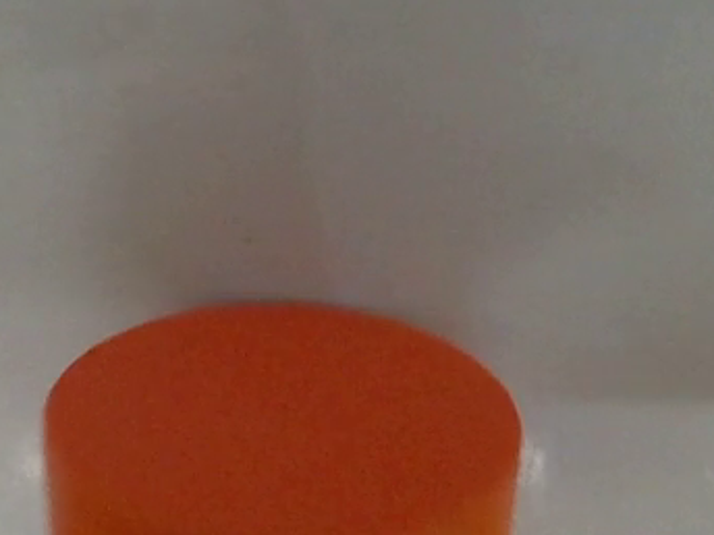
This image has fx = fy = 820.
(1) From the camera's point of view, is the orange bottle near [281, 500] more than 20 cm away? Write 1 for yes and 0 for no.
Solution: 0
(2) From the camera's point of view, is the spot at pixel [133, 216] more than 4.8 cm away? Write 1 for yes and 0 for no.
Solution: 1
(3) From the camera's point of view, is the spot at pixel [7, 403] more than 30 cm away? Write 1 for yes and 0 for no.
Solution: 0
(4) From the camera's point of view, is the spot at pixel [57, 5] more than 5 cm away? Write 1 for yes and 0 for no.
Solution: 1
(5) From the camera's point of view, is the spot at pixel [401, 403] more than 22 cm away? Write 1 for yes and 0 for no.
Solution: 0
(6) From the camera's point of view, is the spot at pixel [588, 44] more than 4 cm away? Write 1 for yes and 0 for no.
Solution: 1
